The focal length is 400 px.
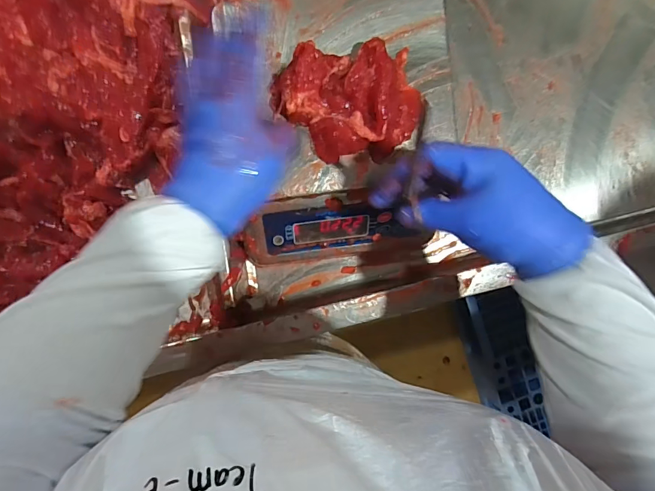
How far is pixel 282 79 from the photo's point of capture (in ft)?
1.224

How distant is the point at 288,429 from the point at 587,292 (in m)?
0.242

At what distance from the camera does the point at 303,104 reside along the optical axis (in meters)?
0.377

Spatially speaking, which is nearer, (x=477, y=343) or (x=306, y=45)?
(x=306, y=45)

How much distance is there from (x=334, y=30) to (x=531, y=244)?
26.7 centimetres

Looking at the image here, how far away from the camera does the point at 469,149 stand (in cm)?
32.6

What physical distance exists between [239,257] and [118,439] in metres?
0.305

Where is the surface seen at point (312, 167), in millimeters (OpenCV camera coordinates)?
(-15, -76, 395)

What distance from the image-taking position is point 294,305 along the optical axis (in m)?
0.518

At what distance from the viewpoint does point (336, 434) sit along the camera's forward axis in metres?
0.201

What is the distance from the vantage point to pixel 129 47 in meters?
0.461

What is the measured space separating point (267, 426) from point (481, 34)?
0.552 m

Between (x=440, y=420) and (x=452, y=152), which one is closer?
(x=440, y=420)

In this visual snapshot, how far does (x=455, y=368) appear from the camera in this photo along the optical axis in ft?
4.301

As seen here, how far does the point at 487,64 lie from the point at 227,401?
1.740 feet

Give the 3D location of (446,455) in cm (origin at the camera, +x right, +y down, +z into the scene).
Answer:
(6.0, 10.7, 20.1)

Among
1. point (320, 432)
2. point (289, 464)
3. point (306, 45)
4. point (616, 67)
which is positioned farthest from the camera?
point (616, 67)

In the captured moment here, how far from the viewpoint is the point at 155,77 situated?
1.483ft

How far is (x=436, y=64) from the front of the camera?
1.343 ft

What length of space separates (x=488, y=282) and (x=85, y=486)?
0.469m

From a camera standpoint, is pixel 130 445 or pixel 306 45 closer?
pixel 130 445

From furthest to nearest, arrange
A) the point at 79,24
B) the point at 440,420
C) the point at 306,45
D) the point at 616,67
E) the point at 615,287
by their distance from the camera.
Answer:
1. the point at 616,67
2. the point at 79,24
3. the point at 306,45
4. the point at 615,287
5. the point at 440,420

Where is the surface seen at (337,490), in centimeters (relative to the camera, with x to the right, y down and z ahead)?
(0.4, 10.9, 17.1)
